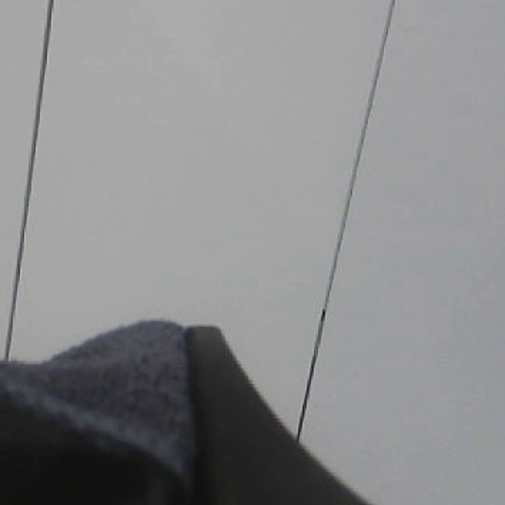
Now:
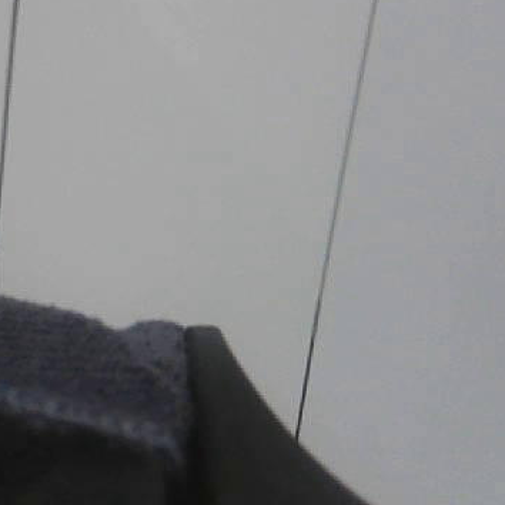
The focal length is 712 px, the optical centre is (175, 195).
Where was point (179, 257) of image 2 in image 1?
[193, 269]
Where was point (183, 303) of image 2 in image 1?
[196, 311]
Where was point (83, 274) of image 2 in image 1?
[103, 282]
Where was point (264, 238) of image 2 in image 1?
[273, 253]
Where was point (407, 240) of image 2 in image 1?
[405, 257]
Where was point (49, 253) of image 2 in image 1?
[71, 262]
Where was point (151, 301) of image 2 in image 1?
[166, 309]
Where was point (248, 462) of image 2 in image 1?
on the gripper
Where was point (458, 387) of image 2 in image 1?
[450, 394]
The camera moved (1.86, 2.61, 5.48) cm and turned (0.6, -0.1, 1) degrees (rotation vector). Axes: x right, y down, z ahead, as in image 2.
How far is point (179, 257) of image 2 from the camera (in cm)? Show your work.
In image 1: (193, 269)
Lens distortion: small
Without the rotation = (193, 269) rotated by (-0.6, 0.1, -1) degrees = (196, 276)
Shift in y = 276 - 257 = 19 px
Pixels from centre = 276 - 195 = 81 px
Depth = (focal length * move down - pixels from centre * move ahead) / shift = (712 * 2.61 - 81 * 5.48) / 19 = (1858.32 - 443.88) / 19 = 1414.44 / 19 = 74.4 cm
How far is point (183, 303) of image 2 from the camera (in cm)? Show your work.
In image 1: (196, 311)
Lens distortion: small
Without the rotation = (196, 311) rotated by (-0.6, 0.1, -1) degrees = (199, 318)
Shift in x = 199 - 183 = 16 px
Pixels from centre = 199 - 175 = 24 px
Depth = (focal length * move right - pixels from centre * move ahead) / shift = (712 * 1.86 - 24 * 5.48) / 16 = (1324.32 - 131.52) / 16 = 1192.8 / 16 = 74.5 cm
